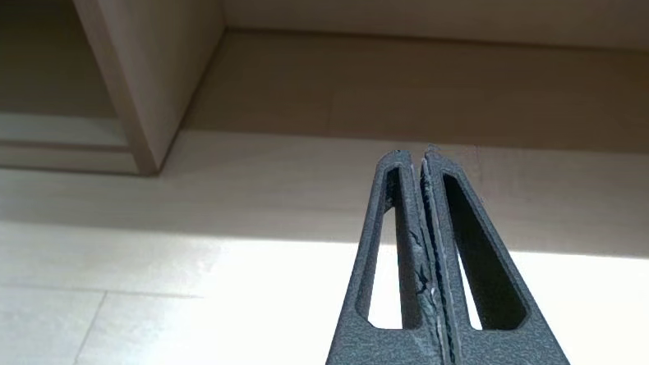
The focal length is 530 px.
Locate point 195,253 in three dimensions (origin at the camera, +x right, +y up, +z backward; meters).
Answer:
(-0.215, -0.120, -0.915)

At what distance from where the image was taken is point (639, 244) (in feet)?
2.88

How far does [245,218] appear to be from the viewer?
964mm

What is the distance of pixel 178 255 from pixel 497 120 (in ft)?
2.28

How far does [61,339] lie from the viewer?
2.699 ft

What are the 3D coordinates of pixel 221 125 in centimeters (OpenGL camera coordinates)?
(-21.2, 11.8, -113.5)

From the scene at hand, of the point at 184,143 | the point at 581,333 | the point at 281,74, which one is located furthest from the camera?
the point at 281,74

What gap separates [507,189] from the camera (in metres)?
0.98

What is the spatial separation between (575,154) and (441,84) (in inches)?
13.38

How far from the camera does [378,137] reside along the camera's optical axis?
109.1 centimetres

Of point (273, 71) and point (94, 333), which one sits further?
point (273, 71)

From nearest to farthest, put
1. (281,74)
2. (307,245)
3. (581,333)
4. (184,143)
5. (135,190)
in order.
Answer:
1. (581,333)
2. (307,245)
3. (135,190)
4. (184,143)
5. (281,74)

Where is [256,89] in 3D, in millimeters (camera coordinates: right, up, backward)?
(-150, 208, -1213)

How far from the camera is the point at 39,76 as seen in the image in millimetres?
1142

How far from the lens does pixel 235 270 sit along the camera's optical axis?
890 millimetres

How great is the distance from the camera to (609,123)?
1096 mm

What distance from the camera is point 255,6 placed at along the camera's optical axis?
1330mm

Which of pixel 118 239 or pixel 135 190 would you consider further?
pixel 135 190

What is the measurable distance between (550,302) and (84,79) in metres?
0.99

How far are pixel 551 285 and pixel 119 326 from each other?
68.0 centimetres

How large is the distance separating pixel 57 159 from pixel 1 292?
0.863 ft

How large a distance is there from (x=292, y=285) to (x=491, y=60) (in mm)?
769

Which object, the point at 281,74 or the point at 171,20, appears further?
the point at 281,74
